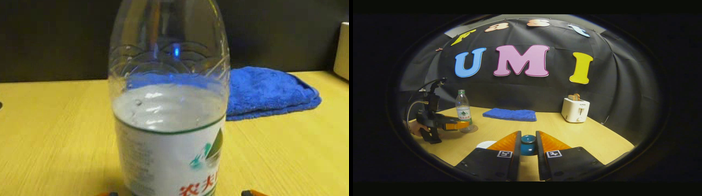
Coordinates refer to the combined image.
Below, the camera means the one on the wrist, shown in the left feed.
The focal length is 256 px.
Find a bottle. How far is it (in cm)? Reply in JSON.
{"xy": [169, 109], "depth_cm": 11.0}
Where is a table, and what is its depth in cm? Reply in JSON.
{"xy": [347, 157], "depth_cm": 27.2}
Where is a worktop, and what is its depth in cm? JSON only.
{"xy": [9, 165], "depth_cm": 23.3}
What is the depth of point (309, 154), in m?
0.283
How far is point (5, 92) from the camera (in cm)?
40.9
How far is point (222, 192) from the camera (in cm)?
22.9
